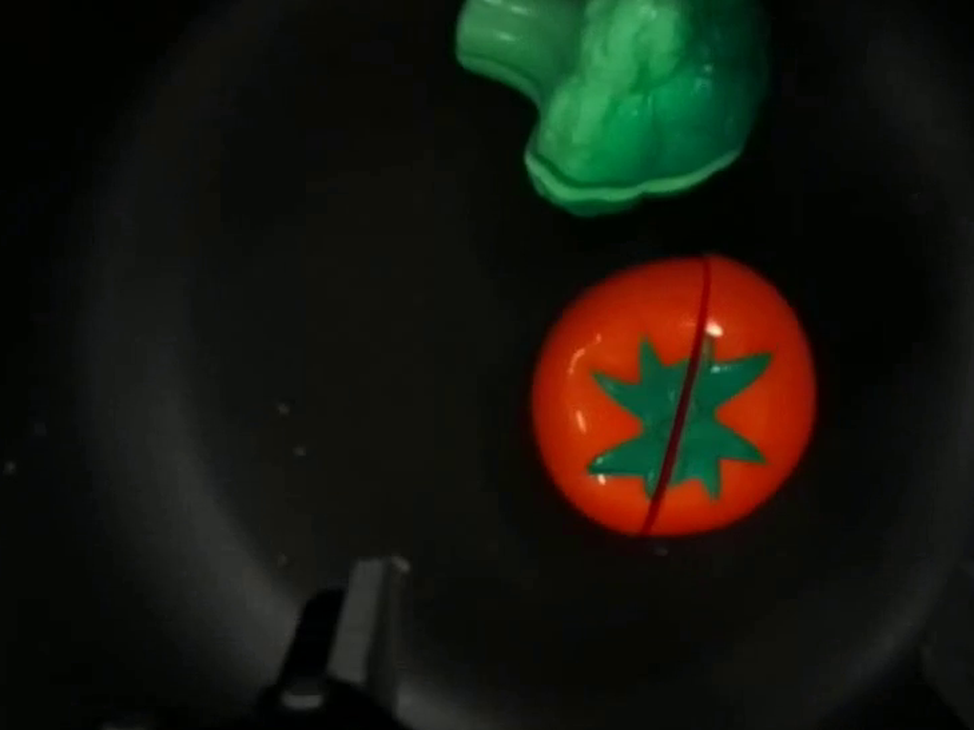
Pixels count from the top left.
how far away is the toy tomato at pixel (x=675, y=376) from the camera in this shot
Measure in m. About 0.190 m from the camera.
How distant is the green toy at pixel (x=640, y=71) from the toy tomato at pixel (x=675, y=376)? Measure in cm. I get 5.6 cm.
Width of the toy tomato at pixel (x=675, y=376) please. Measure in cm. The toy tomato at pixel (x=675, y=376): about 5.6 cm.
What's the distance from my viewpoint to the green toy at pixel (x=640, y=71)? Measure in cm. About 17.4 cm from the camera.
